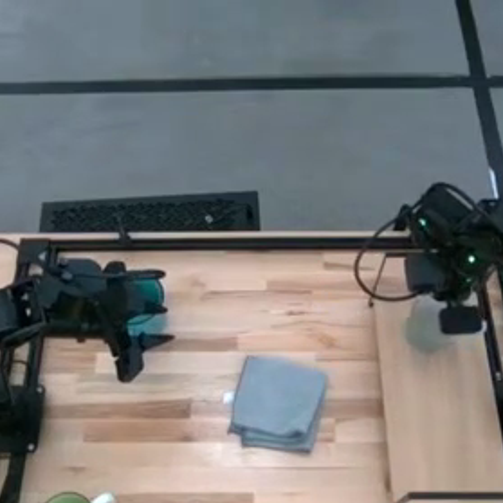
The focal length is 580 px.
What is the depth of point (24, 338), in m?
0.757
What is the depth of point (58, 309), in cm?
75.8
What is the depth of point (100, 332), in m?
0.831
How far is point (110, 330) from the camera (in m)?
0.838
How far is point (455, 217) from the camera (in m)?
0.786
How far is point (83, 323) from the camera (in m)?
0.809
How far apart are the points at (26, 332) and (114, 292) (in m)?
0.130
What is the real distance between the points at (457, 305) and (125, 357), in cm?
50.0
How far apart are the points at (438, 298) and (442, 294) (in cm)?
0.9
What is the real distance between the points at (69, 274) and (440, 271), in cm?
52.9
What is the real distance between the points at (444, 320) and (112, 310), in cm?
49.2
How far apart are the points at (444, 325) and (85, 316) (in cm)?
53.0
